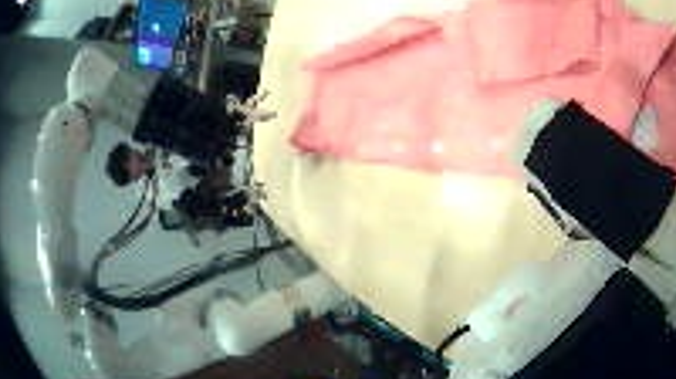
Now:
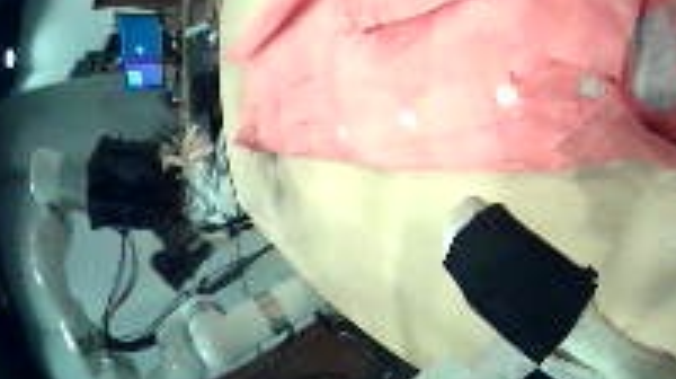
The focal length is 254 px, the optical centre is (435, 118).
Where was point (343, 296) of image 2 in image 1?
[376, 288]
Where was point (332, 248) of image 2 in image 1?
[382, 243]
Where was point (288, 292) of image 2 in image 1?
[312, 286]
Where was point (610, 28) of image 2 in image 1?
[627, 112]
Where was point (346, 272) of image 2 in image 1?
[390, 264]
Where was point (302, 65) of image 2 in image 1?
[392, 89]
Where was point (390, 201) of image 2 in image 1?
[459, 201]
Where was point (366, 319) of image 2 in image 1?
[398, 310]
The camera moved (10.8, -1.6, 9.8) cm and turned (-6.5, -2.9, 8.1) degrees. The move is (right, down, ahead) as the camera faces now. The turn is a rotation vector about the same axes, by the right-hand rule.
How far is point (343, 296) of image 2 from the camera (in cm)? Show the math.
Same point in image 1: (376, 288)
Lens distortion: too large to triangulate
Depth ~ 35.5 cm
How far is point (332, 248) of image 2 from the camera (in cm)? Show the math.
Same point in image 1: (382, 243)
Lens distortion: too large to triangulate
Depth ~ 33.6 cm
